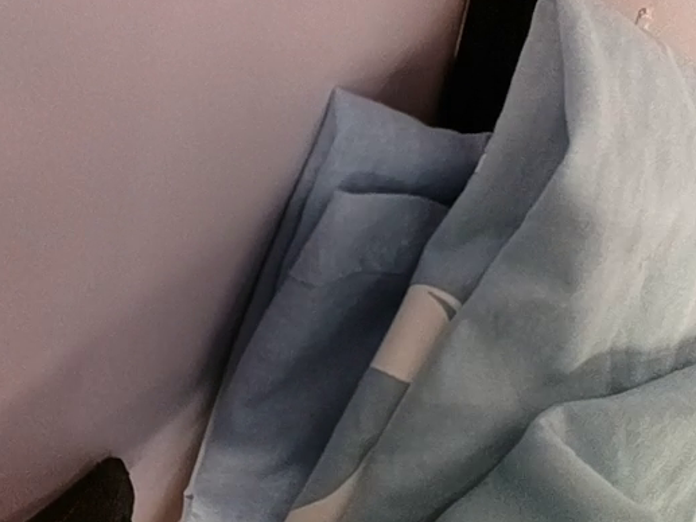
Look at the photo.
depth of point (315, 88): 77 mm
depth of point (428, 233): 109 mm
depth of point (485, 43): 148 mm
